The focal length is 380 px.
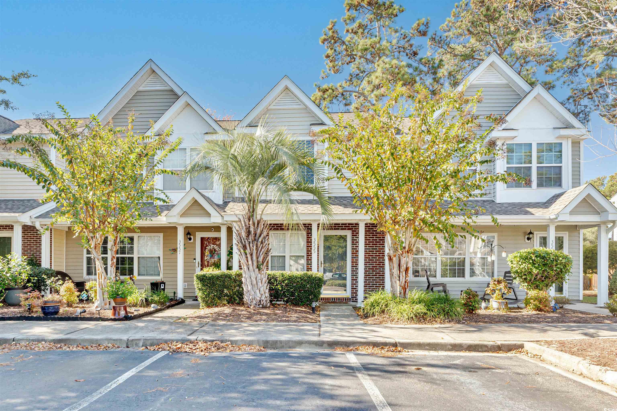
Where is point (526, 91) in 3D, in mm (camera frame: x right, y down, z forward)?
(7756, -4051, 13664)

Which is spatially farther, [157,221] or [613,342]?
[157,221]

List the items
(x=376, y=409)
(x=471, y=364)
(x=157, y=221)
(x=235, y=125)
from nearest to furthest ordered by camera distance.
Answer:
(x=376, y=409), (x=471, y=364), (x=157, y=221), (x=235, y=125)

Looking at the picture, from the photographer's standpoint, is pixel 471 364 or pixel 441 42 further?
pixel 441 42

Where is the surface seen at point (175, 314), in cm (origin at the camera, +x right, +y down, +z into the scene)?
(-341, 280, 984)

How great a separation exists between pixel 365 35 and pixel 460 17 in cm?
570

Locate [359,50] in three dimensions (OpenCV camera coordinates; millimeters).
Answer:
(2913, -8971, 22172)

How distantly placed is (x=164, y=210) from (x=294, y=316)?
631 cm

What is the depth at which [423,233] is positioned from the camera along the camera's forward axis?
1370cm

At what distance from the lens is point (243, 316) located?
9180 mm

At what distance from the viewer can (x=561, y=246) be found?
1341 cm

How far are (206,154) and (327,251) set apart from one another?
17.9ft

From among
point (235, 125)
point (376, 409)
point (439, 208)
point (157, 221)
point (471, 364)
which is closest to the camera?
point (376, 409)

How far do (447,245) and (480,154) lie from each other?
18.3 feet

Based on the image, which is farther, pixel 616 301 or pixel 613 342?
pixel 616 301

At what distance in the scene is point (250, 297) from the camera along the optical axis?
1007cm

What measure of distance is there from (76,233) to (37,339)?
12.0ft

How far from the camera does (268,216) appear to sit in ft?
38.7

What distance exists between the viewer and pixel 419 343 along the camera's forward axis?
274 inches

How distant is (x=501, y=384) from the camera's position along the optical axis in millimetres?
5082

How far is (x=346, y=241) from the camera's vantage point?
1313 centimetres

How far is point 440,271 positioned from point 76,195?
11317 millimetres

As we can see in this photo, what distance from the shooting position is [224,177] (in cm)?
986
